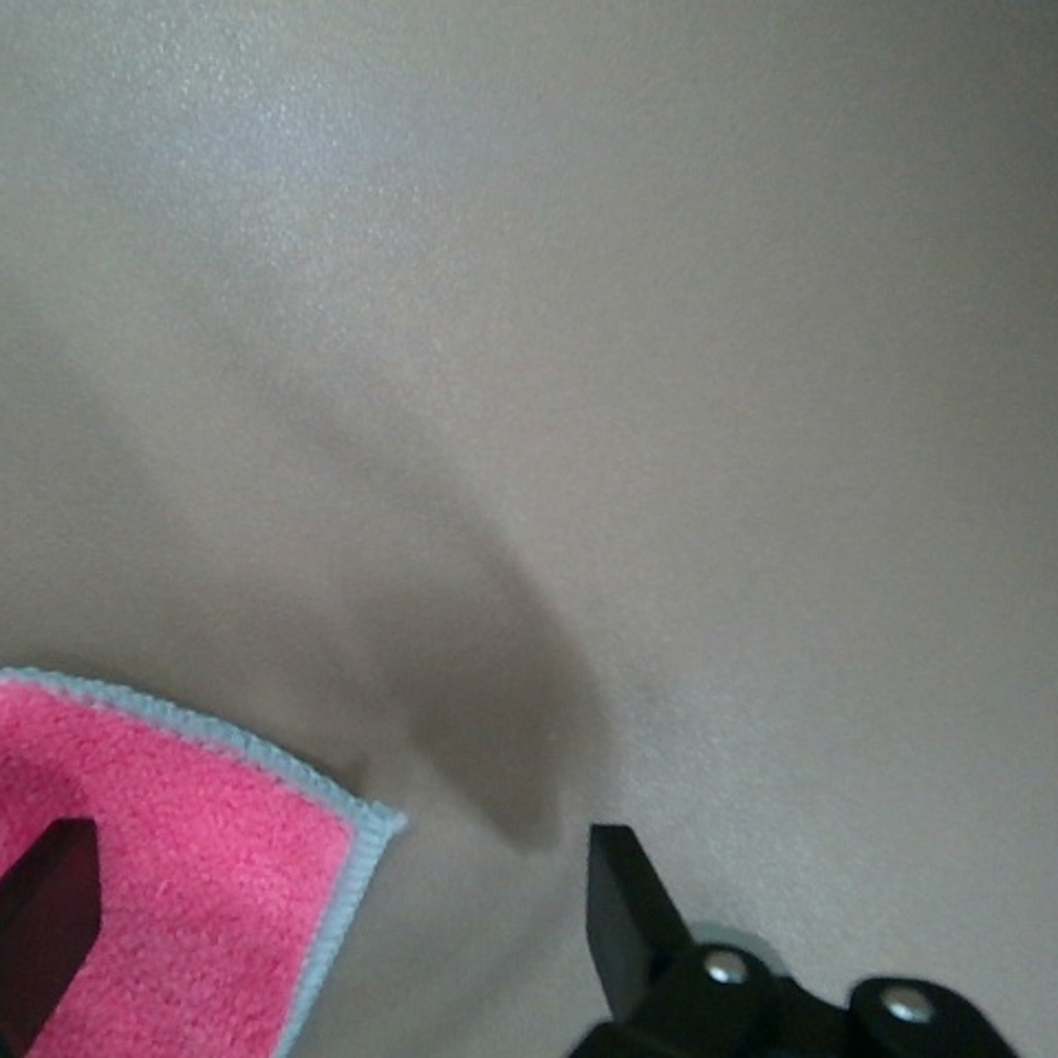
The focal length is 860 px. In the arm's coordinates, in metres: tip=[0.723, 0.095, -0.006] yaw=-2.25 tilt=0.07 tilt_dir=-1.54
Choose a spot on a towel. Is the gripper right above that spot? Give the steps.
Towel: at (239, 858)
Going straight down, the gripper lands at: (352, 842)
Error right in the image ~ -0.021 m
Error up in the image ~ 0.000 m
Image right, in the arm's axes = (cos(yaw), sin(yaw)) = (cos(-2.25), sin(-2.25)) = (-0.628, -0.778)
Image up, in the arm's axes = (-sin(yaw), cos(yaw)) = (0.778, -0.628)
Move = error right * image right + error up * image up = -0.021 * (-0.628, -0.778) + 0.000 * (0.778, -0.628) = (0.013, 0.016) m
Goal = tip + move = (0.723, 0.095) + (0.013, 0.016) = (0.736, 0.111) m
Length of the move = sqrt(0.013**2 + 0.016**2) = 0.021 m
Lined up (within 0.02 m)? 0.021 >= 0.02, so no
